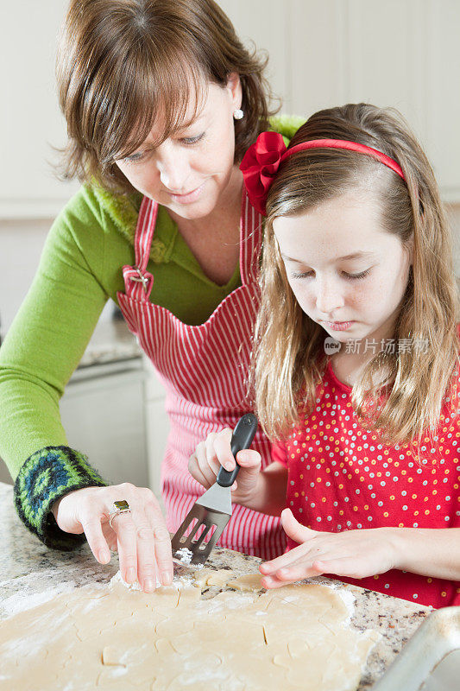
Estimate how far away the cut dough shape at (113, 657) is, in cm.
63.2
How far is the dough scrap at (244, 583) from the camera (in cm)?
74.6
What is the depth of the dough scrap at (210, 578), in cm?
76.2
